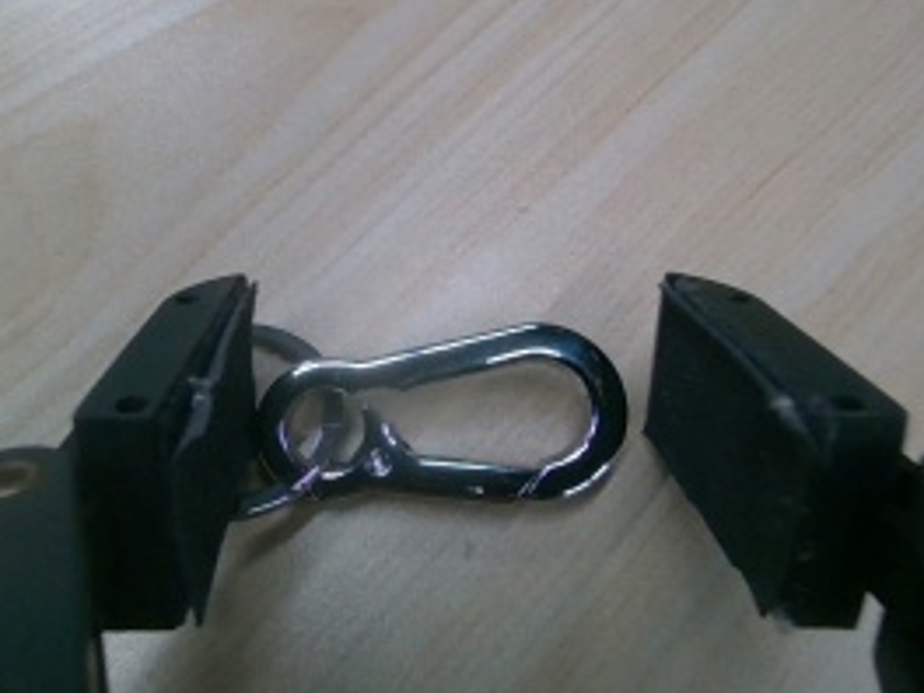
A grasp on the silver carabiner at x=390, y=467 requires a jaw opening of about 0.8 inches.
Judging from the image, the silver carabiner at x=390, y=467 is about 1.9 inches long.
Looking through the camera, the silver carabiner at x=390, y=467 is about 4.1 inches away.
